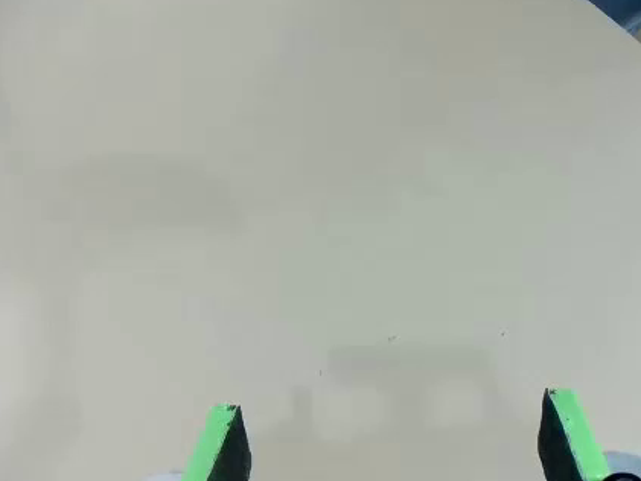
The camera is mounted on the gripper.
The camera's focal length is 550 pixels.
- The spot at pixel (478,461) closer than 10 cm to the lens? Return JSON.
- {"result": false}
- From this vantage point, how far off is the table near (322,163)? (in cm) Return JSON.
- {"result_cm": 29.2}
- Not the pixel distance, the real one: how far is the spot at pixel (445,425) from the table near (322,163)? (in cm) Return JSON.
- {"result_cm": 15.3}
